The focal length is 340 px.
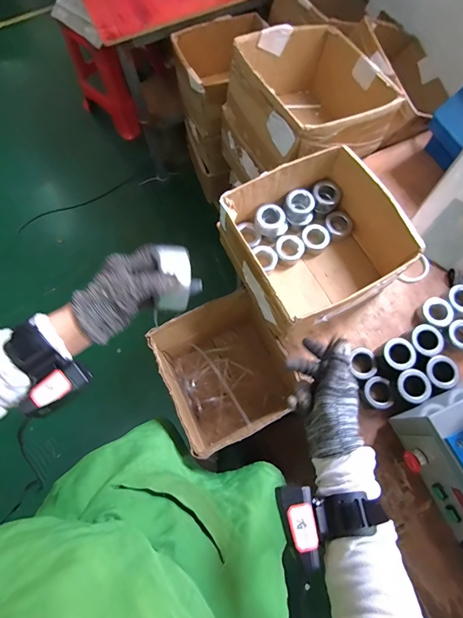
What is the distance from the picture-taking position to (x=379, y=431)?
0.739 m

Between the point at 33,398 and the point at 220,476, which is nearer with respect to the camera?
the point at 33,398

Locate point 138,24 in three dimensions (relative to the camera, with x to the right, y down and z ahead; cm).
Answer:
(-29.5, -90.1, 107.6)

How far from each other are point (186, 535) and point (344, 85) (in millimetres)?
1143

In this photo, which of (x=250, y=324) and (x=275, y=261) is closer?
(x=275, y=261)

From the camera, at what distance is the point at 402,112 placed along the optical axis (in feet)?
2.813

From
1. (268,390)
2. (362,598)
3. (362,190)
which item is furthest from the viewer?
(268,390)

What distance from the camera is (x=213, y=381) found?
3.414ft

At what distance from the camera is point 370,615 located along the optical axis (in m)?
0.274

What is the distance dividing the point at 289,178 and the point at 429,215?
34.8cm

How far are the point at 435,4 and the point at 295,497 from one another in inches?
54.67

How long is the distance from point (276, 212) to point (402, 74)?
2.549 feet

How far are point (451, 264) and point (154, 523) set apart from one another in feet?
2.747

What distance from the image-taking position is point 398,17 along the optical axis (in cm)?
109.4

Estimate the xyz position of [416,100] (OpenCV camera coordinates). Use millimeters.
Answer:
(599, -672, 1100)

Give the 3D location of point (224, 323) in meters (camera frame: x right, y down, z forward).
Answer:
(-0.021, 0.046, 1.046)

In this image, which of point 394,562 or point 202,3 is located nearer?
point 394,562

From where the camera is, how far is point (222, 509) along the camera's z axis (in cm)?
54.2

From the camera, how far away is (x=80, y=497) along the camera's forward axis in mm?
428

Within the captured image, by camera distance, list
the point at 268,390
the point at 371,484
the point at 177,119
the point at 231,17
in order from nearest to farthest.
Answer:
the point at 371,484 < the point at 268,390 < the point at 231,17 < the point at 177,119

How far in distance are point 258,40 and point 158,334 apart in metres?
0.778

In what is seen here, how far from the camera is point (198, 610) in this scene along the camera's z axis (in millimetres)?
286

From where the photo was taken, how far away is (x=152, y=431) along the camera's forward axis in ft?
2.457
